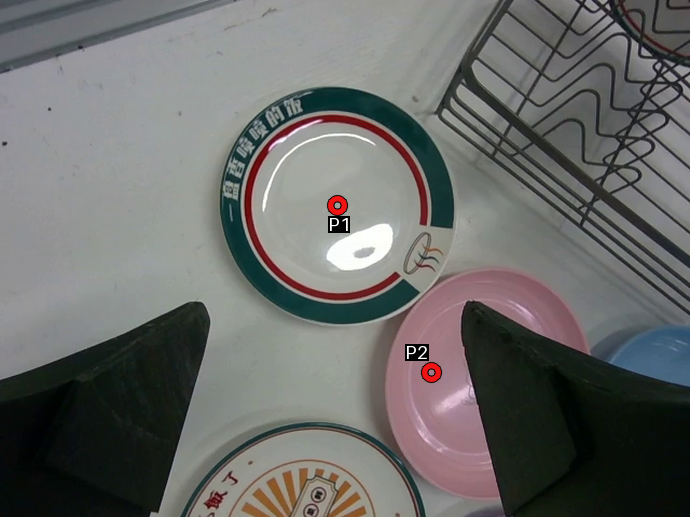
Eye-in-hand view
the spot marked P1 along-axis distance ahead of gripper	0.185 m
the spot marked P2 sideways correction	0.080 m to the right
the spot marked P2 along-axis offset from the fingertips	0.079 m
